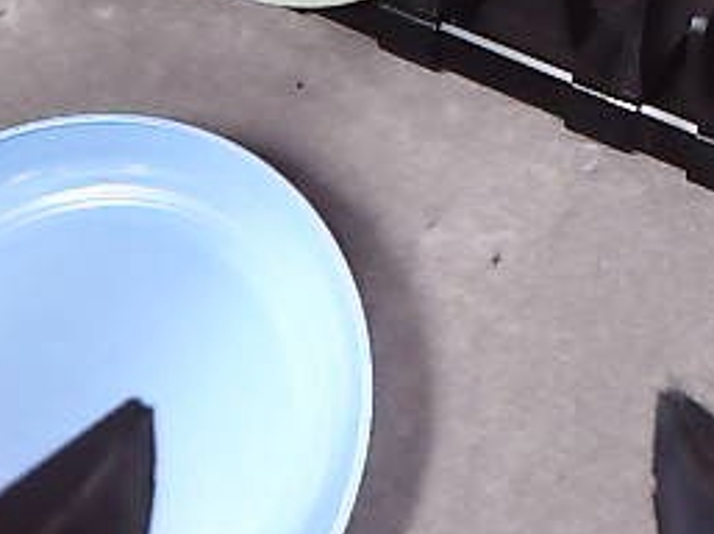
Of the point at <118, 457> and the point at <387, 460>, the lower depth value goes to the point at <118, 457>.
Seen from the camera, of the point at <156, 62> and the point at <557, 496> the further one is the point at <156, 62>.
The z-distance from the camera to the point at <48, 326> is 41 centimetres.
